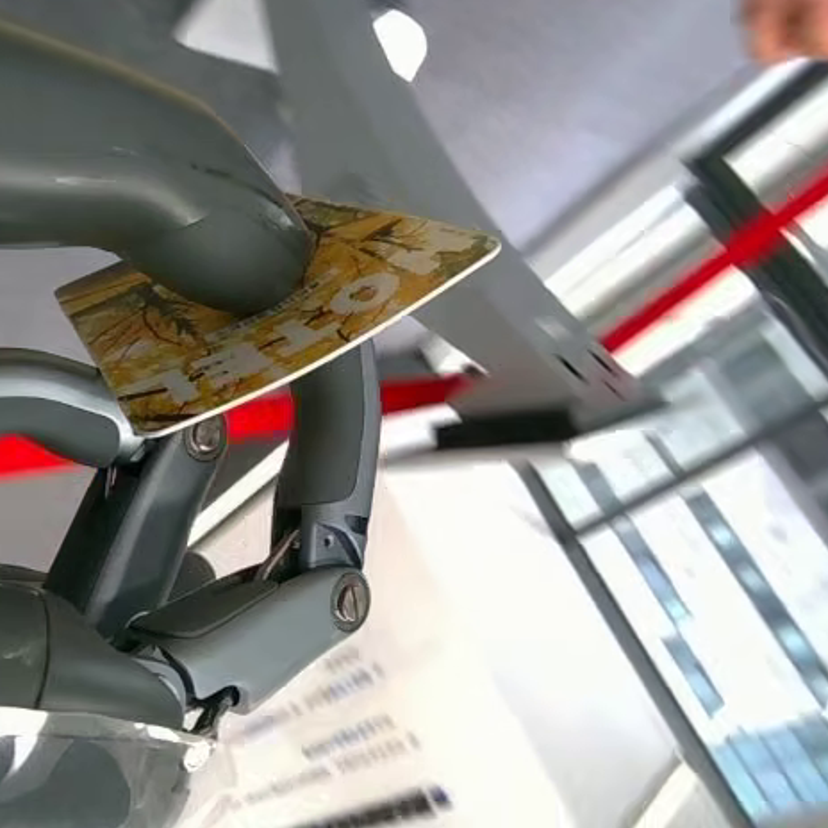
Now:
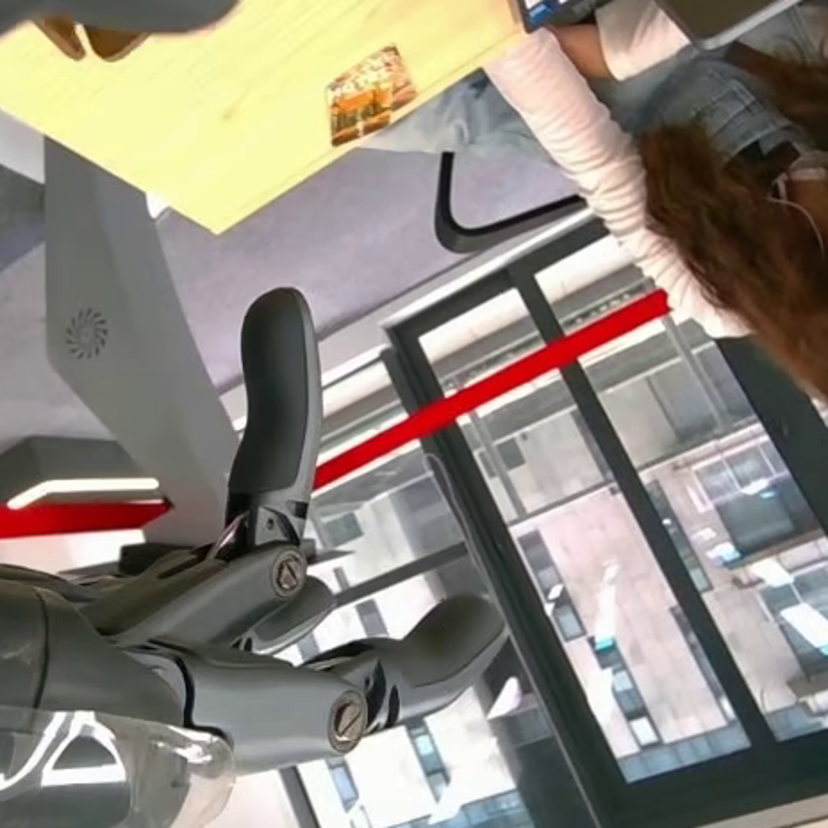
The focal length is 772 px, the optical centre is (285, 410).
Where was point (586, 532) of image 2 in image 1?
out of view
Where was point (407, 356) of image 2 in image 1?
[720, 189]
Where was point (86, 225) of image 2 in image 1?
[325, 84]
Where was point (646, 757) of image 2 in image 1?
out of view
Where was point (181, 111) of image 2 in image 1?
out of view
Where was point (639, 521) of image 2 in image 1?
out of view
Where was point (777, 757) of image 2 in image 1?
out of view
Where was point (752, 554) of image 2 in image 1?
out of view
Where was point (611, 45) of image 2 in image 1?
out of view
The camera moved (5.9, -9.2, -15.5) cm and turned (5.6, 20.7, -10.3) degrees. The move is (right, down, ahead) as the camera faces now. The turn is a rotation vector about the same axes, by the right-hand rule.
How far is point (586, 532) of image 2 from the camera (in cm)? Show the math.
Match in image 1: out of view, so can't triangulate
Depth by eye ≈ 351.2 cm
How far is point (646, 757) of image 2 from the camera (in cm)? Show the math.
Match in image 1: out of view, so can't triangulate
Depth by eye ≈ 331.8 cm
